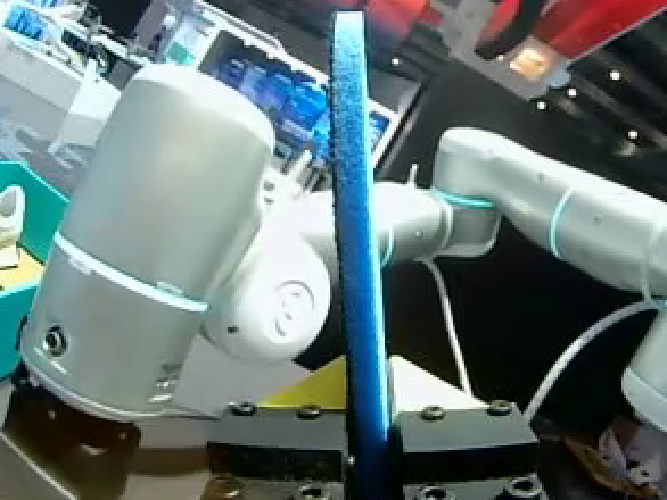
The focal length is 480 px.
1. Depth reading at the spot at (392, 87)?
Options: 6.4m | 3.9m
6.4m
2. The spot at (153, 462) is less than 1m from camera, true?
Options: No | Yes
Yes
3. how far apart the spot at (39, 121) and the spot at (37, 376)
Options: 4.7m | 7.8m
4.7m
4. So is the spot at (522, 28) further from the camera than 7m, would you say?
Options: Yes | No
No
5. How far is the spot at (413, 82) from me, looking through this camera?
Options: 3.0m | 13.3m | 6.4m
6.4m
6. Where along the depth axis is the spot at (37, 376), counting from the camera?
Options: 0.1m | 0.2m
0.2m
